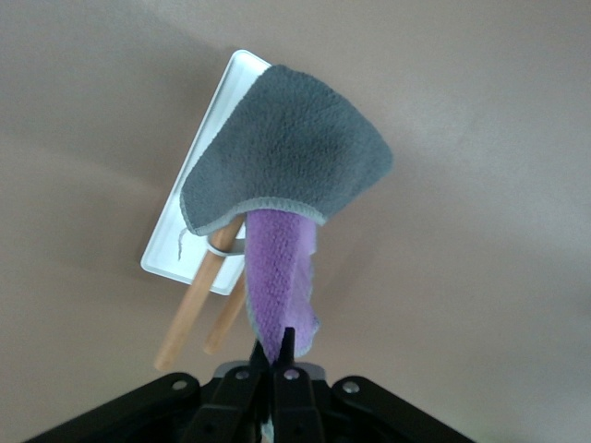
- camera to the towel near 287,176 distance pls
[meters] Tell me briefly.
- The towel near 287,176 sits 0.144 m from the camera.
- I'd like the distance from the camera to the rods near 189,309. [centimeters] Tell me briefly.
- Relative to the camera, the rods near 189,309 sits at a depth of 26.7 cm.
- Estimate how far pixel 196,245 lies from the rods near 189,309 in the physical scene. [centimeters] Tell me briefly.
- The estimated distance from pixel 196,245 to the rods near 189,309 is 11.9 cm.
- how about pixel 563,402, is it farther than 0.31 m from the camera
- Yes.
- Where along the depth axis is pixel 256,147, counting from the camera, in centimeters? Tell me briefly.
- Seen from the camera, pixel 256,147 lies at a depth of 14.8 cm.
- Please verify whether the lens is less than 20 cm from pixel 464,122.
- No.
